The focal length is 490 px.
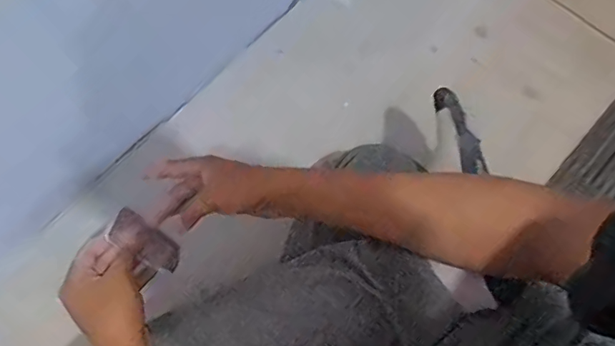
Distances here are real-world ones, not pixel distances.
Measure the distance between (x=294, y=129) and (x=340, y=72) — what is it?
0.427ft

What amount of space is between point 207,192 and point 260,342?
160 millimetres

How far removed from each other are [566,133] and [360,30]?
364mm

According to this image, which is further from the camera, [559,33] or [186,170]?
[559,33]

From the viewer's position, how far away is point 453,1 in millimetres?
785

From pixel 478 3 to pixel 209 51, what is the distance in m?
0.461

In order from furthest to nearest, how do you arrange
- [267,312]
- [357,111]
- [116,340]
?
[357,111], [267,312], [116,340]

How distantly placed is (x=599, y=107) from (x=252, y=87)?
561mm

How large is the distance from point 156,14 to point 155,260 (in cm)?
47.8

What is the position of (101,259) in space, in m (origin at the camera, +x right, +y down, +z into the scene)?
(-0.207, 0.087, 0.494)

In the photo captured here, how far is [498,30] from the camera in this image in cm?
77.9

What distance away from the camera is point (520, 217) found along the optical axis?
45.0 centimetres

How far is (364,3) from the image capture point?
0.801 m

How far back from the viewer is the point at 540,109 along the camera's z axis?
763mm

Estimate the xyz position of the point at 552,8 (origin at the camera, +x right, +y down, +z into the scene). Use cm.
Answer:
(39.3, -26.4, 78.5)

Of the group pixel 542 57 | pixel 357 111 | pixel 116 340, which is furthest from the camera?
pixel 357 111

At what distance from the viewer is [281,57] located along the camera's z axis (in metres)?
0.848

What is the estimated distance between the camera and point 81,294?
0.461 metres

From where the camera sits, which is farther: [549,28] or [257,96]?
[257,96]

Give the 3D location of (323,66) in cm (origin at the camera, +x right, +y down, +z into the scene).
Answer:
(2.8, -18.8, 86.1)

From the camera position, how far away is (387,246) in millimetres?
506

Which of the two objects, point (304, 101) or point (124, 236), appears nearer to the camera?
point (124, 236)

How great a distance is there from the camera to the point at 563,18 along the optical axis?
778 millimetres
